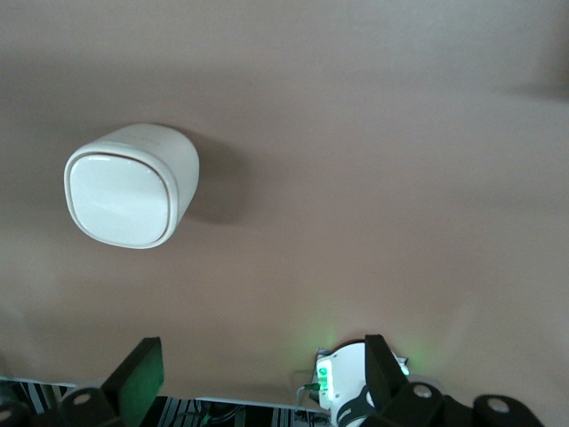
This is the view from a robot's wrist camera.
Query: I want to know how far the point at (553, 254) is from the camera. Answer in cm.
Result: 57.2 cm
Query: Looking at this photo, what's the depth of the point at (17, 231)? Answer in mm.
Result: 596 mm
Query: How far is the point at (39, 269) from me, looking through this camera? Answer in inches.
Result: 25.0 in
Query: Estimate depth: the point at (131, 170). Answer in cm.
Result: 38.1 cm
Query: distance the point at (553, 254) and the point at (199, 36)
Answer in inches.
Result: 25.6 in
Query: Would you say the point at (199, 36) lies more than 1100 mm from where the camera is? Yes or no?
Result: No
